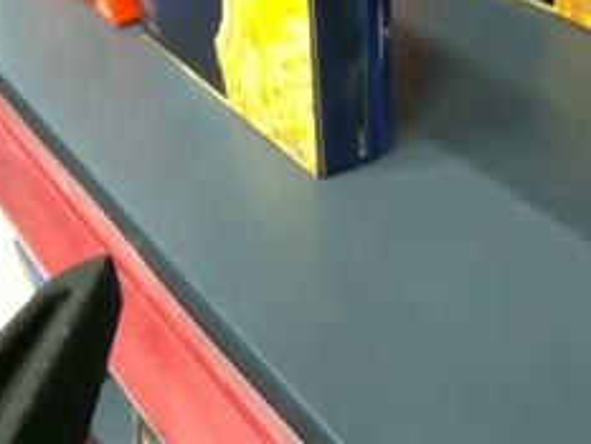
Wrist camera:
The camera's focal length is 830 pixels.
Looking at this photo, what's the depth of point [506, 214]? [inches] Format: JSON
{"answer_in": 12.6}
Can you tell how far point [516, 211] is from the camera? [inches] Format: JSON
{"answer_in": 12.6}
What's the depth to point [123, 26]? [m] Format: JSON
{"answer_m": 0.453}
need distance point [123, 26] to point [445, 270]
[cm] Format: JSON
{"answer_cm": 24.0}
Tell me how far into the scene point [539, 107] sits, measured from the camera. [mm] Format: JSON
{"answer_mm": 377}
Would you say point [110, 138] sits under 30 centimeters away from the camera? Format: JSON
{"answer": false}
